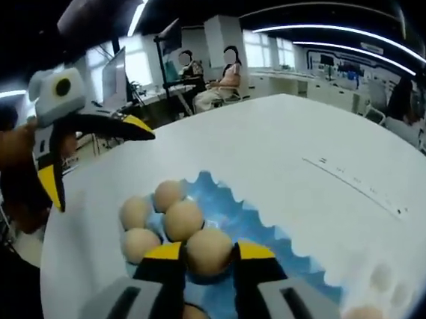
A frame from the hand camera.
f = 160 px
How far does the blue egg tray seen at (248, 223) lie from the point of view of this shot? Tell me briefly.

Estimated at 151 mm.

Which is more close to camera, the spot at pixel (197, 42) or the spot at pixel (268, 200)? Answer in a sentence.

The spot at pixel (268, 200) is nearer the lens.

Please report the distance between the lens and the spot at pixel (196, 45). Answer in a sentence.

I'd estimate 3521 mm.

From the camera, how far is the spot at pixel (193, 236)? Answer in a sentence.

The spot at pixel (193, 236) sits about 113 mm away.

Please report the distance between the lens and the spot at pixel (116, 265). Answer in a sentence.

Its depth is about 136 mm.

